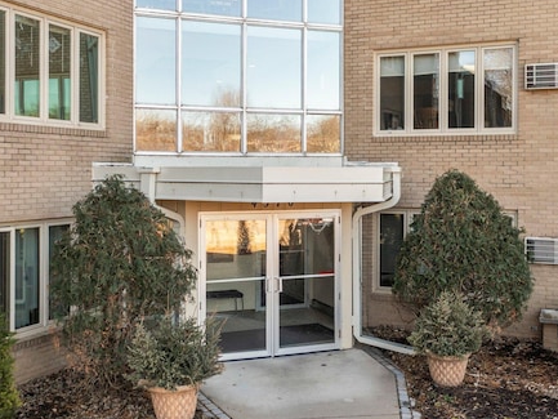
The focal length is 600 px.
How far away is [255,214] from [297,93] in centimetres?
236

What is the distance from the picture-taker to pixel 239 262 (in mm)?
9286

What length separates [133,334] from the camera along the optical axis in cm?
719

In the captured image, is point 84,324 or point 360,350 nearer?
point 84,324

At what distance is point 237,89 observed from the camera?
989cm

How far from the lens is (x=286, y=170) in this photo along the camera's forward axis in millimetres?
7900

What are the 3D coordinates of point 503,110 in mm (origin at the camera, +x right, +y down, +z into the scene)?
(3937, -1739, 10517)

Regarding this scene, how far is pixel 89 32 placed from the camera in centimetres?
909

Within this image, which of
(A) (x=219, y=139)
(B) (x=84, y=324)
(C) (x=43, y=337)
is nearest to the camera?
(B) (x=84, y=324)

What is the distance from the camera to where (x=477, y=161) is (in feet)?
34.4

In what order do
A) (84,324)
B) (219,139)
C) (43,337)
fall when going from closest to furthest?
1. (84,324)
2. (43,337)
3. (219,139)

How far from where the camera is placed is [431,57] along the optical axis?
11.0 metres

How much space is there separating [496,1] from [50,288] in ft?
27.9

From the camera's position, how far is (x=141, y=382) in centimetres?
642

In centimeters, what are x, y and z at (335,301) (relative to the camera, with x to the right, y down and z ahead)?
(94, 151, 984)

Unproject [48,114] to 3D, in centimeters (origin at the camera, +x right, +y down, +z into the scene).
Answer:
(-323, -133, 849)

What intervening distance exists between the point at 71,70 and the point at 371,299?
6548mm

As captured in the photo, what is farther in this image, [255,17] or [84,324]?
[255,17]

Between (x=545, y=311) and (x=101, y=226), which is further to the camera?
(x=545, y=311)

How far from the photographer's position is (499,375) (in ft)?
28.0

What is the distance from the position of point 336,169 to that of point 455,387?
3.36m

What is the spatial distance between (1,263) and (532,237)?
325 inches

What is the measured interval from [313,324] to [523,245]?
11.6 ft
